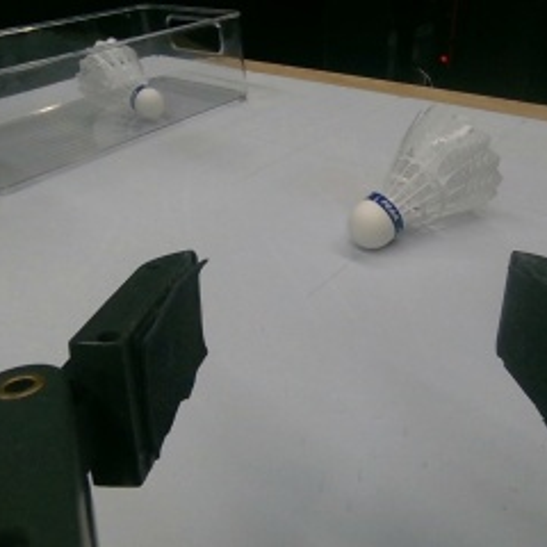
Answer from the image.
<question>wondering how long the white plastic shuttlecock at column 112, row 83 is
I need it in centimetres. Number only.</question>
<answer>6</answer>
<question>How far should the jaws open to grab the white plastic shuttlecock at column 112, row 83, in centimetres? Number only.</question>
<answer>4</answer>
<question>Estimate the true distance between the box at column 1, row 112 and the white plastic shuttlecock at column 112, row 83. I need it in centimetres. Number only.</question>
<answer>8</answer>
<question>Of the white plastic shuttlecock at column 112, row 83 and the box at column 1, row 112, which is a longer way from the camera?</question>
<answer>white plastic shuttlecock</answer>
